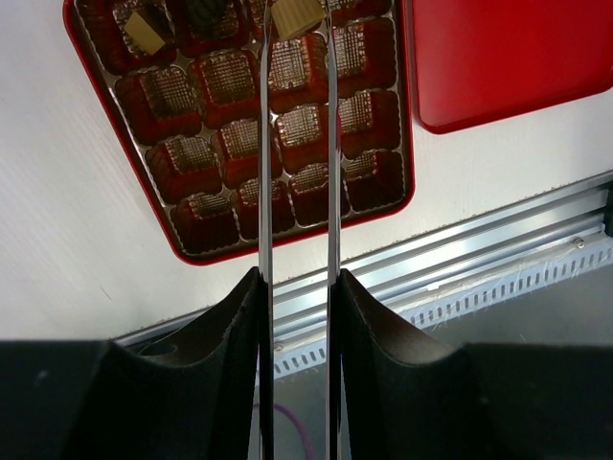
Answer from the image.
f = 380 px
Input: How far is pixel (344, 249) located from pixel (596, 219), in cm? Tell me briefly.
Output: A straight line from pixel (344, 249) to pixel (596, 219) would be 28.3 centimetres long.
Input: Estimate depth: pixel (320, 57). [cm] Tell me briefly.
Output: Relative to the camera, pixel (320, 57) sits at a depth of 24.0 centimetres.
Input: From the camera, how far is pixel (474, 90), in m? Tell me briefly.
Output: From where the picture was taken, pixel (474, 90) is about 0.306 metres away.
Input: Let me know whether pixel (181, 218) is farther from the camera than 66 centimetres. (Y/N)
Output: N
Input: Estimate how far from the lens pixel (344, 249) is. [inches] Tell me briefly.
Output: Measured from the camera, pixel (344, 249) is 14.4 inches away.
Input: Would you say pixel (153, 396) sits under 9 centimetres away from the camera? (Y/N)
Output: Y
